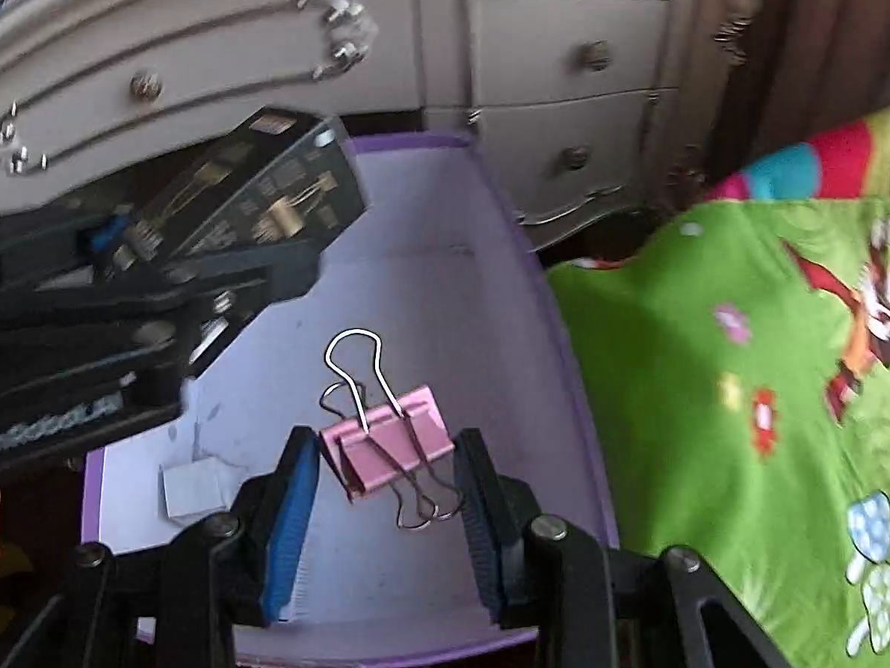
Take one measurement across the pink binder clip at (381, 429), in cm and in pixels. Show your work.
Real size ~ 3.1 cm
Endpoints: (326, 453), (437, 407)
Size in the image = sqrt((437 - 326)**2 + (453 - 407)**2) = 120 px
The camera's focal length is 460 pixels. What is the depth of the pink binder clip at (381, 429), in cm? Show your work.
Distance = focal length * real size / size in the image = 460 * 3.1 / 120 = 11.9 cm
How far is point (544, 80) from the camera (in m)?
0.334
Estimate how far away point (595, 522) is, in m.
0.163
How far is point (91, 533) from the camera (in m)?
0.181
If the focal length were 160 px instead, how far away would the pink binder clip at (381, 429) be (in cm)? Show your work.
Distance = focal length * real size / size in the image = 160 * 3.1 / 120 = 4.1 cm
